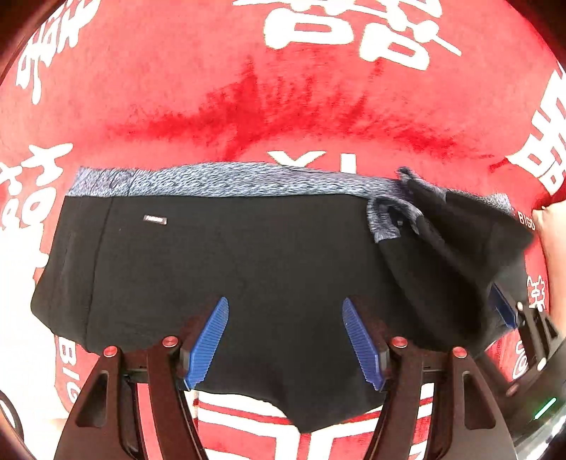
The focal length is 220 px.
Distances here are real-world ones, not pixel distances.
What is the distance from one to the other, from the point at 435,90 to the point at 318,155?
144mm

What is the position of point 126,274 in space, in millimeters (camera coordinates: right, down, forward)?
(-138, 29, 153)

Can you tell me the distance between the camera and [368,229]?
17.4 cm

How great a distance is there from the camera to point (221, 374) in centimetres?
13.5

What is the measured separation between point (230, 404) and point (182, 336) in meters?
0.13

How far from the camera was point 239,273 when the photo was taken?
16.6 cm

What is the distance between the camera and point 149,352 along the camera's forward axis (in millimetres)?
62

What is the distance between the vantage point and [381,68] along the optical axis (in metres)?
0.12

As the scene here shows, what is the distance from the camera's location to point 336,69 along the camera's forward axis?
130mm

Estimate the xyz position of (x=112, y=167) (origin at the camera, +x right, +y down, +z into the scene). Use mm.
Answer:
(-217, -92, 200)

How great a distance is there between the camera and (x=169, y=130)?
195 millimetres

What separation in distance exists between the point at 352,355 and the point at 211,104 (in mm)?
248

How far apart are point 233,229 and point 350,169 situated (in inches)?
5.32

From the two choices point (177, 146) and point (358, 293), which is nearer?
point (358, 293)

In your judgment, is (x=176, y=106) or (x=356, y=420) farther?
(x=176, y=106)

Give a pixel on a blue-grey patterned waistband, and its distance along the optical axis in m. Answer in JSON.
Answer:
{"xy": [226, 182], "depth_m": 0.178}

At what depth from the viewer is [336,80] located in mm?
142

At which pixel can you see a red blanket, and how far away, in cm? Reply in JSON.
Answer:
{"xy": [283, 105], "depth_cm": 17.5}
